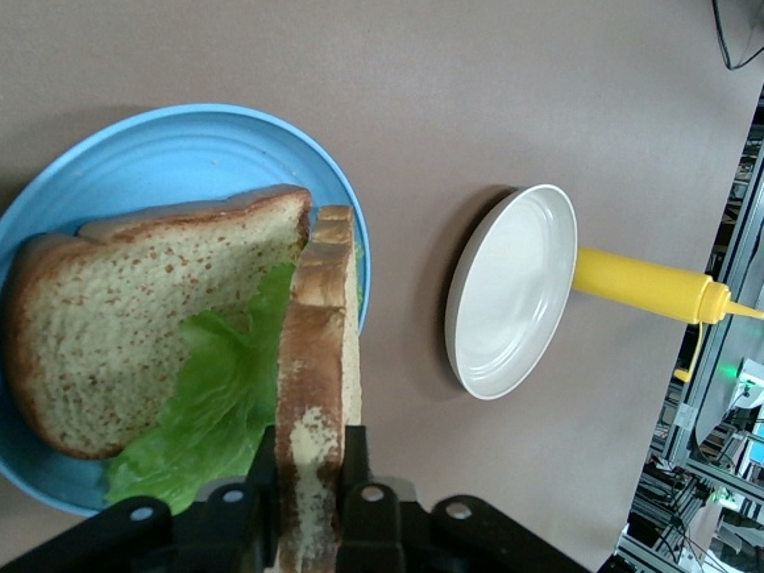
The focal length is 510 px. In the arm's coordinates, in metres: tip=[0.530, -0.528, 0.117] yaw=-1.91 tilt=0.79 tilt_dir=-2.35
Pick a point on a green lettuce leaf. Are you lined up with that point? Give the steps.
Green lettuce leaf: at (215, 418)
Where the gripper would land if it went straight down: (176, 340)
Error right in the image ≈ 0.000 m
Error up in the image ≈ -0.027 m
Image right, in the arm's axes = (cos(yaw), sin(yaw)) = (cos(-1.91), sin(-1.91)) = (-0.333, -0.943)
Image up, in the arm's axes = (-sin(yaw), cos(yaw)) = (0.943, -0.333)
Move = error right × image right + error up × image up = 0.000 × (-0.333, -0.943) + (-0.027) × (0.943, -0.333) = (-0.025, 0.009) m
New position = tip + move = (0.530, -0.528) + (-0.025, 0.009) = (0.505, -0.519) m
Distance to move = √((-0.025)² + 0.009²) = 0.027 m
Lined up (within 0.02 m)? 0.027 ≥ 0.02, so no
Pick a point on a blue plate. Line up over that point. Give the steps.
Blue plate: at (182, 152)
Where the gripper would land if it went straight down: (176, 340)
Error right in the image ≈ 0.025 m
Error up in the image ≈ 0.080 m
Image right, in the arm's axes = (cos(yaw), sin(yaw)) = (cos(-1.91), sin(-1.91)) = (-0.333, -0.943)
Image up, in the arm's axes = (-sin(yaw), cos(yaw)) = (0.943, -0.333)
Move = error right × image right + error up × image up = 0.025 × (-0.333, -0.943) + 0.080 × (0.943, -0.333) = (0.067, -0.050) m
New position = tip + move = (0.530, -0.528) + (0.067, -0.050) = (0.597, -0.578) m
Distance to move = √(0.067² + (-0.050)²) = 0.084 m
Lined up before the move (within 0.02 m)? 0.084 ≥ 0.02, so no
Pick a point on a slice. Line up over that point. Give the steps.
Slice: at (98, 299)
Where the gripper would land if it went straight down: (176, 340)
Error right in the image ≈ -0.028 m
Error up in the image ≈ 0.031 m
Image right, in the arm's axes = (cos(yaw), sin(yaw)) = (cos(-1.91), sin(-1.91)) = (-0.333, -0.943)
Image up, in the arm's axes = (-sin(yaw), cos(yaw)) = (0.943, -0.333)
Move = error right × image right + error up × image up = -0.028 × (-0.333, -0.943) + 0.031 × (0.943, -0.333) = (0.039, 0.016) m
New position = tip + move = (0.530, -0.528) + (0.039, 0.016) = (0.569, -0.512) m
Distance to move = √(0.039² + 0.016²) = 0.042 m
Lined up before the move (within 0.02 m)? 0.042 ≥ 0.02, so no
